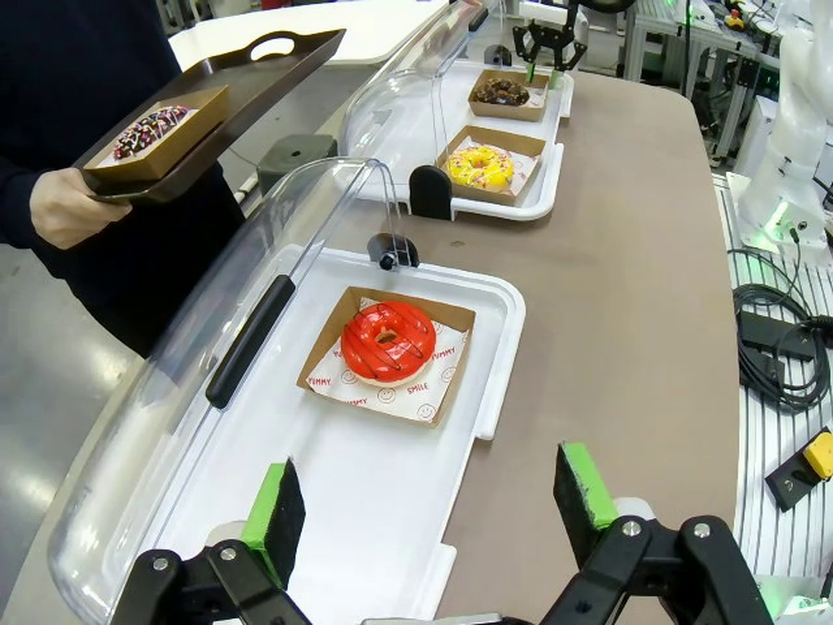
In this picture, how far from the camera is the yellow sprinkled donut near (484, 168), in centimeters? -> 61.2
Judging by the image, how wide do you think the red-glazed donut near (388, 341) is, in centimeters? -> 9.2
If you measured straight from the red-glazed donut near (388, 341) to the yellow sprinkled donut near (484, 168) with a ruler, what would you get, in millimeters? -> 300
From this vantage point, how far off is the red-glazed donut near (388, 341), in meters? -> 0.455
